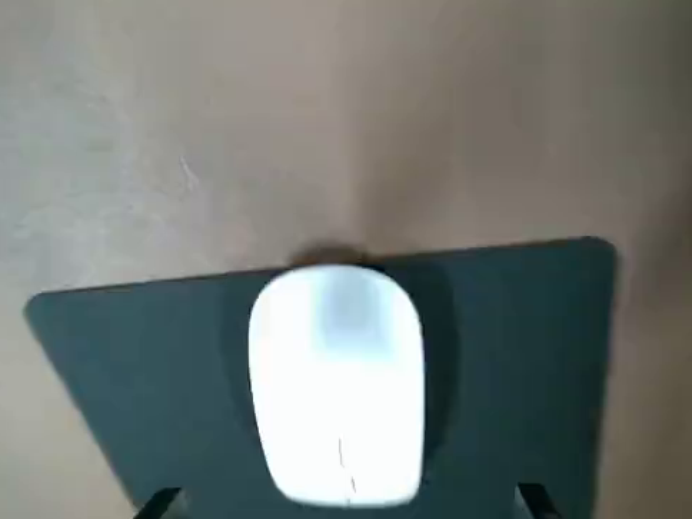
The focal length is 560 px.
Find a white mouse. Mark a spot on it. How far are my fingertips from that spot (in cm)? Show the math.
Where the fingertips would meet: pixel (356, 489), depth ≈ 15.6 cm
White mouse: pixel (335, 335), depth ≈ 17.8 cm
Forward = object depth − fingertip depth = 17.8 − 15.6 = 2.2 cm
Right of the fingertips ≈ -0.8 cm
Down from the fingertips ≈ -4.2 cm
Distance = √(forward² + right² + down²) = √(2.2² + (-0.8)² + (-4.2)²) = 4.8 cm
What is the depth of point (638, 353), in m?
0.20
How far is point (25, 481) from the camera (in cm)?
24.4
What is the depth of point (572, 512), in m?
0.25
